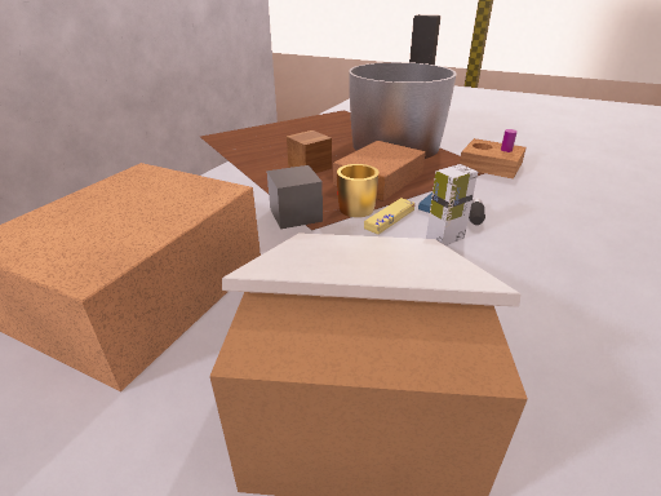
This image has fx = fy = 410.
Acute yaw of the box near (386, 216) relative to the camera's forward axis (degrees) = 41
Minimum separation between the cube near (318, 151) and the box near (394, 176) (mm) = 33
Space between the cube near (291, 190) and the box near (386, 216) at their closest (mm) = 42
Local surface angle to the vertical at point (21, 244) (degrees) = 90
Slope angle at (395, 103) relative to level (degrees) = 87
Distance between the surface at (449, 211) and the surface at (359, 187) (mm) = 90
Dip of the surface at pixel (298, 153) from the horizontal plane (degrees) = 90
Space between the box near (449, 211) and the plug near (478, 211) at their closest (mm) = 21
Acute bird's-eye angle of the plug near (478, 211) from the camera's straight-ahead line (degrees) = 16
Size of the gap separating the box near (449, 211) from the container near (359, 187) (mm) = 63
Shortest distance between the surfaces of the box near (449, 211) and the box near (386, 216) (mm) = 36
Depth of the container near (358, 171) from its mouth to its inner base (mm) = 39
